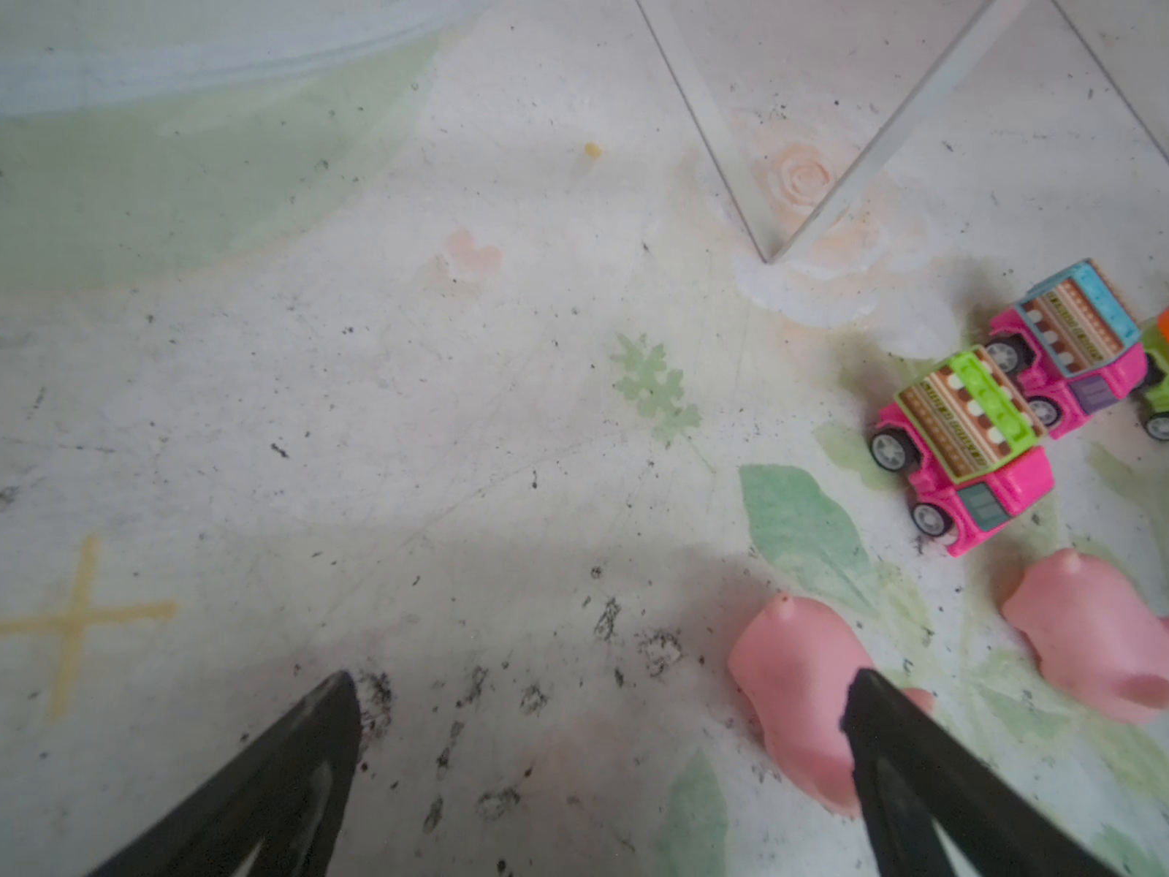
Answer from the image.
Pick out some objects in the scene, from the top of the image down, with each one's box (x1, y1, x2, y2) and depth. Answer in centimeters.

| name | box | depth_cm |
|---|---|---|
| pink toy truck | [986, 259, 1148, 438] | 16.4 |
| pink toy truck | [869, 346, 1054, 556] | 13.3 |
| pink pig toy | [728, 593, 874, 816] | 11.0 |

